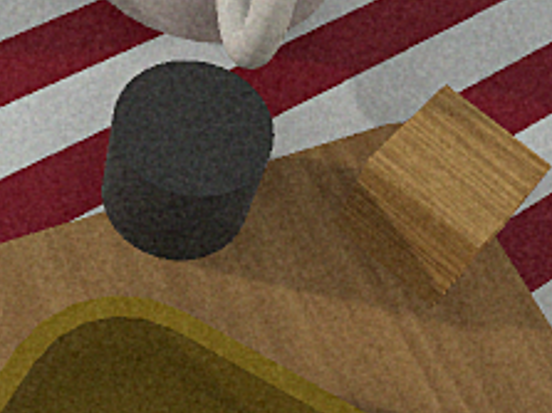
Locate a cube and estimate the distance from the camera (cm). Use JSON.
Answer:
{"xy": [439, 194], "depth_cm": 26.4}

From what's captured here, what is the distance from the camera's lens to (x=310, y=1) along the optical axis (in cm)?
31.9

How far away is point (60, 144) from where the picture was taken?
0.289m

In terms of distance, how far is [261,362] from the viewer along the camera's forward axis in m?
0.240

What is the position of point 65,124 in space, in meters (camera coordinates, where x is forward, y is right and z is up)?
(0.292, -0.056, 0.022)

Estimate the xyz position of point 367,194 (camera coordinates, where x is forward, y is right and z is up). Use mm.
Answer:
(275, 22, 3)

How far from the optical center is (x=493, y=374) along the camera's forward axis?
11.07 inches

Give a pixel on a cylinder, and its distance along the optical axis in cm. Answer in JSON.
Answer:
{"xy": [184, 159], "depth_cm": 25.4}

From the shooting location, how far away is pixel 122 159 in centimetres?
25.3

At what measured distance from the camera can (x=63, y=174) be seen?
0.285 m

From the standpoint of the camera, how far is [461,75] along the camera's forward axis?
0.329 meters

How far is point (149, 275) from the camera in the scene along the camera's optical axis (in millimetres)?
274
